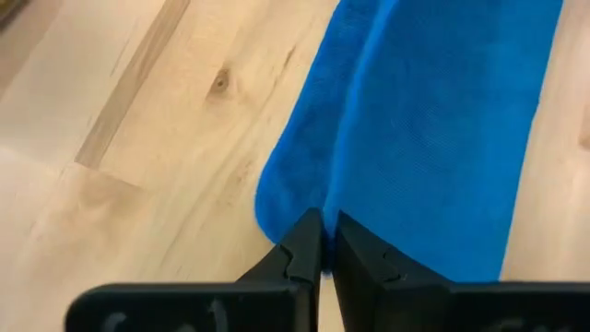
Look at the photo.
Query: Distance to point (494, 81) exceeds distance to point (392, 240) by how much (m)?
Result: 0.025
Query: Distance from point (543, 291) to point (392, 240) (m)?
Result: 0.122
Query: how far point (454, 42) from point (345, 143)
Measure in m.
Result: 0.094
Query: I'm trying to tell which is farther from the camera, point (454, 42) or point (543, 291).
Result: point (454, 42)
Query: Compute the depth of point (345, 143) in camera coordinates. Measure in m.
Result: 0.157
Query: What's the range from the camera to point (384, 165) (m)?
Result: 0.158
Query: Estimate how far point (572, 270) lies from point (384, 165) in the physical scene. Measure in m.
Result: 0.129
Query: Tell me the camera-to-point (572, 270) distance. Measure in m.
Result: 0.171
